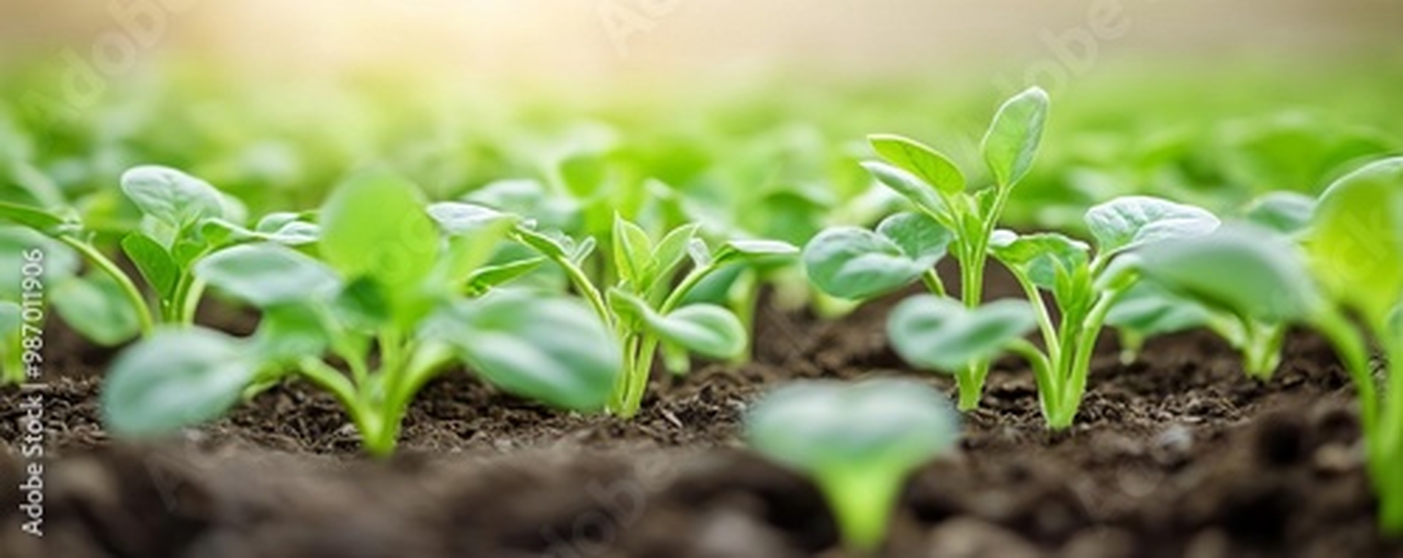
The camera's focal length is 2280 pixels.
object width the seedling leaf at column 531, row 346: 1.6 cm
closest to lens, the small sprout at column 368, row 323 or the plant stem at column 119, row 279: The small sprout
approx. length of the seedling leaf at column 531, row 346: 3.2 cm
